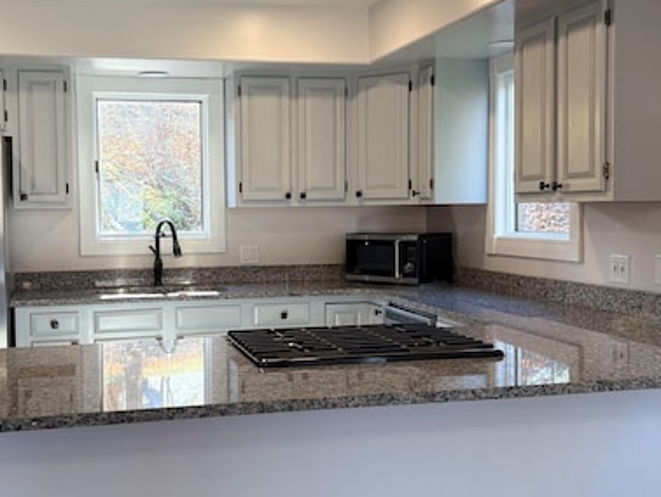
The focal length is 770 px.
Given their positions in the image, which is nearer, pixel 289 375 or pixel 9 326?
pixel 289 375

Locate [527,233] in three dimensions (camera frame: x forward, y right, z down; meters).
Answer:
(3.98, 0.98, -0.08)

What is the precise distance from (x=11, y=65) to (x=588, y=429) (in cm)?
317

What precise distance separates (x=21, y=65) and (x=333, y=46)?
1.63m

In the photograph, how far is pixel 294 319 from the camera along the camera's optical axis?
13.4 ft

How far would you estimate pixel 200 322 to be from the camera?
393cm

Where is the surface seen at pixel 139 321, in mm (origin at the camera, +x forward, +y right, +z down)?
(3841, -978, 371)

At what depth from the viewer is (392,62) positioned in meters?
4.11

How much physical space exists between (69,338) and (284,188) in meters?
1.44

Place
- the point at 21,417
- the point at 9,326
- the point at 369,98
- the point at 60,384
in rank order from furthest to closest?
1. the point at 369,98
2. the point at 9,326
3. the point at 60,384
4. the point at 21,417

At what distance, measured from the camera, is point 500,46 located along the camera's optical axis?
12.4 feet

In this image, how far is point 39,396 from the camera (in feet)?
5.78

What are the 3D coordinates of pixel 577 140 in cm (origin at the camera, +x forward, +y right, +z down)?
(285, 88, -39)

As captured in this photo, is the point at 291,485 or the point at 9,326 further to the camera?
the point at 9,326

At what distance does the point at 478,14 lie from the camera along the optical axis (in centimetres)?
306

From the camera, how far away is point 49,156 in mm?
3968

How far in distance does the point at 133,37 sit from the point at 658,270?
102 inches

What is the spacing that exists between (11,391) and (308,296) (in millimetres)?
2379

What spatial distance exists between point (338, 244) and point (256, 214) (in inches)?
21.6

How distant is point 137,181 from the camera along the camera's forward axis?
14.6 feet

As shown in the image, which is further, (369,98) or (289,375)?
(369,98)

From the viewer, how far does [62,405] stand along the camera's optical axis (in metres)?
1.69

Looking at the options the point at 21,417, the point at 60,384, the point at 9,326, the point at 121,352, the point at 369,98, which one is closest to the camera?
the point at 21,417
